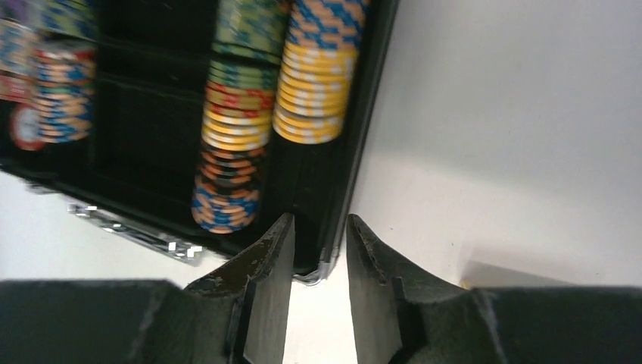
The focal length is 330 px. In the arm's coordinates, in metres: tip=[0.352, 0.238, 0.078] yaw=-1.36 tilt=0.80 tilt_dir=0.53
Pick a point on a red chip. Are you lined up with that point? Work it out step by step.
Red chip: at (23, 125)
Where the gripper would land if lowered straight down: (343, 201)
Offset right in the image ≈ -0.230 m
Offset up in the image ≈ 0.045 m
Image right, in the arm's axes = (cos(yaw), sin(yaw)) = (cos(-1.36), sin(-1.36)) = (0.209, -0.978)
Image up, in the arm's axes = (-sin(yaw), cos(yaw)) = (0.978, 0.209)
Move = offset right × image right + offset up × image up = -0.230 × (0.209, -0.978) + 0.045 × (0.978, 0.209) = (-0.004, 0.234) m
Target = tip + move = (0.352, 0.238) + (-0.004, 0.234) = (0.348, 0.472) m
Length of the move = √((-0.004)² + 0.234²) = 0.234 m
Lined up (within 0.02 m)? 0.234 ≥ 0.02, so no
